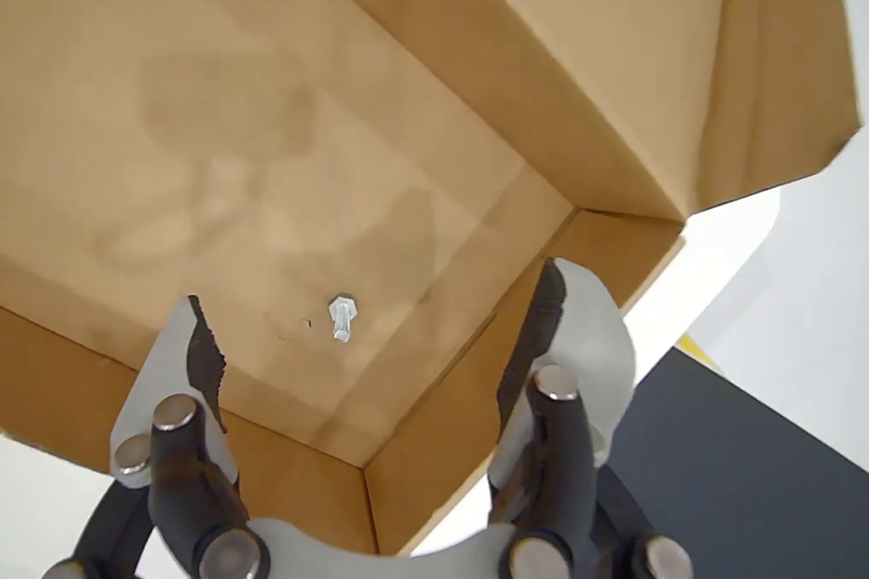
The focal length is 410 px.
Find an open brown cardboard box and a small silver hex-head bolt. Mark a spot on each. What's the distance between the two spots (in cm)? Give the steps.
Open brown cardboard box: pixel (122, 66), depth ~ 16.1 cm
Small silver hex-head bolt: pixel (341, 320), depth ~ 20.9 cm
Gap in the image plane ~ 13.5 cm
Depth gap = 20.9 - 16.1 = 4.8 cm
Distance = sqrt(gap in the image plane**2 + depth gap**2) = sqrt(13.5**2 + 4.8**2) = 14.3 cm
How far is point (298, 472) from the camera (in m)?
0.219
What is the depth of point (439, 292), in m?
0.222
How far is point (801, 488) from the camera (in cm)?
55.8
